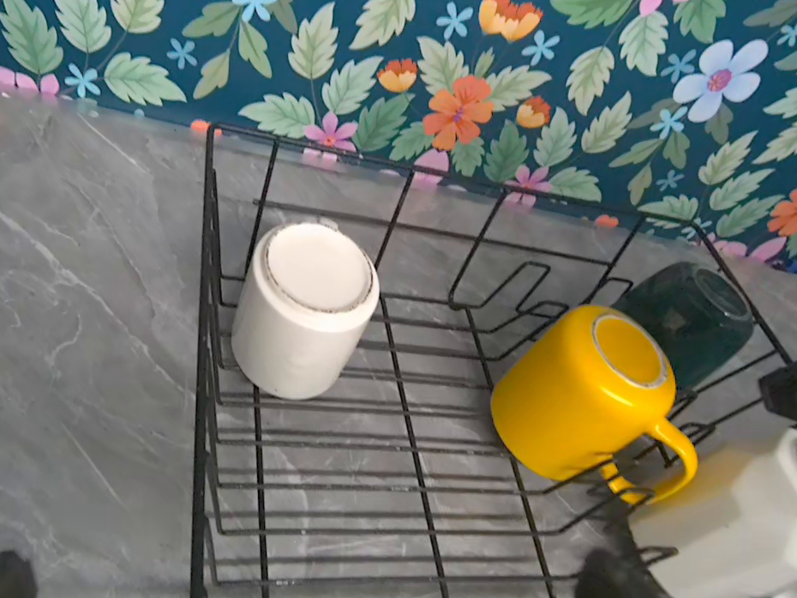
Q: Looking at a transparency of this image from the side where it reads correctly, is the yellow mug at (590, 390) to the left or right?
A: right
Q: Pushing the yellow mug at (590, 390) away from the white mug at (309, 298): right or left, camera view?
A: right
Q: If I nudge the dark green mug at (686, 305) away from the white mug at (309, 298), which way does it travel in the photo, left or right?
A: right
